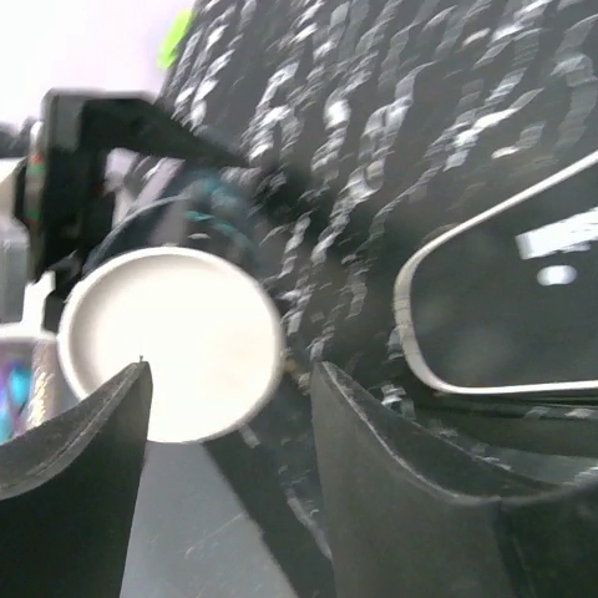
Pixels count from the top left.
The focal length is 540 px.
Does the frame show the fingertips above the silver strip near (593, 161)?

No.

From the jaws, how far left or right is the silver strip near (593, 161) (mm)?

Right 193 millimeters.

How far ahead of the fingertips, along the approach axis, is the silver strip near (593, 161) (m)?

0.164 meters.

